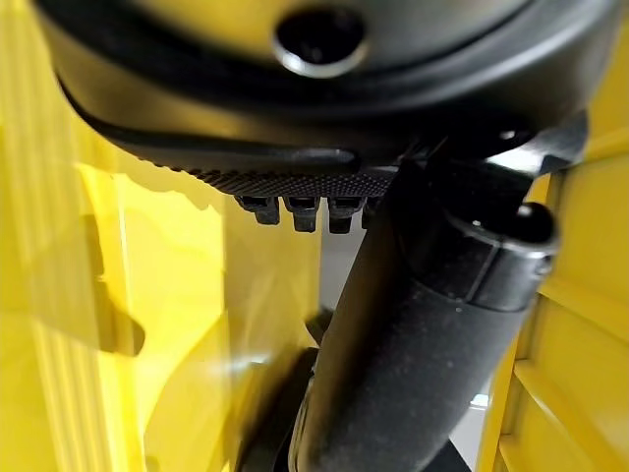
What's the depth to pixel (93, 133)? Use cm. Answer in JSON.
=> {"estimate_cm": 12.6}
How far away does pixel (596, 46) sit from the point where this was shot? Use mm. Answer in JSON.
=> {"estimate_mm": 48}
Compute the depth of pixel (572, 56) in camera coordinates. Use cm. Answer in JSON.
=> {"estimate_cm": 4.8}
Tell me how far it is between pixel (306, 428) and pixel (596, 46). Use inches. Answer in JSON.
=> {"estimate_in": 4.5}
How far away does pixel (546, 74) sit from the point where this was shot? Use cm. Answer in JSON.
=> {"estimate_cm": 4.9}
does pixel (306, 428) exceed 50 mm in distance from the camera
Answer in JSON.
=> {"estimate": true}
